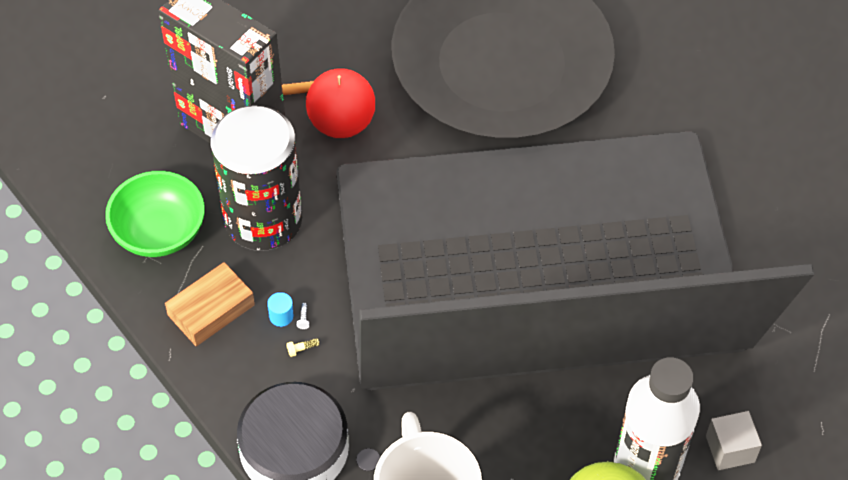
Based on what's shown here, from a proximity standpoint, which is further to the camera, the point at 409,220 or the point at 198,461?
the point at 198,461

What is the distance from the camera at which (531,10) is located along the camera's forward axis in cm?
155.6

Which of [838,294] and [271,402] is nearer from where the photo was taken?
[271,402]

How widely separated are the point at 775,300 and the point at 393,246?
334 millimetres

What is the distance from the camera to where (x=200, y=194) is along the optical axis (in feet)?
4.656

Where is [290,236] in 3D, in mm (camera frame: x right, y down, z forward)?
(-112, -3, 1418)

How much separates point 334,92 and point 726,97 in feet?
1.159

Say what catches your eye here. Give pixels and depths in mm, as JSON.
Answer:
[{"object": "cylinder", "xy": [280, 309], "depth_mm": 1367}, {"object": "mug", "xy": [426, 456], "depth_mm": 1236}]

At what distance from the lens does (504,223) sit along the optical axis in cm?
142.4

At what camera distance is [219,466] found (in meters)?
2.285

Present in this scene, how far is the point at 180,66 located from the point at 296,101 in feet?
0.440

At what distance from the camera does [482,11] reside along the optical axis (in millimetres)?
1557

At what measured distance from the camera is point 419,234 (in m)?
1.417

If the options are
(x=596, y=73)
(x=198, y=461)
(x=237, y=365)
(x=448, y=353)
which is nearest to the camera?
(x=448, y=353)

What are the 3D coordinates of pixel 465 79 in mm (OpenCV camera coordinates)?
(37, -144, 1516)

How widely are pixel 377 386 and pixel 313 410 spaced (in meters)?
0.064

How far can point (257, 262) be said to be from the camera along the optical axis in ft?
4.643

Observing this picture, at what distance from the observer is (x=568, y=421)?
1.338 meters
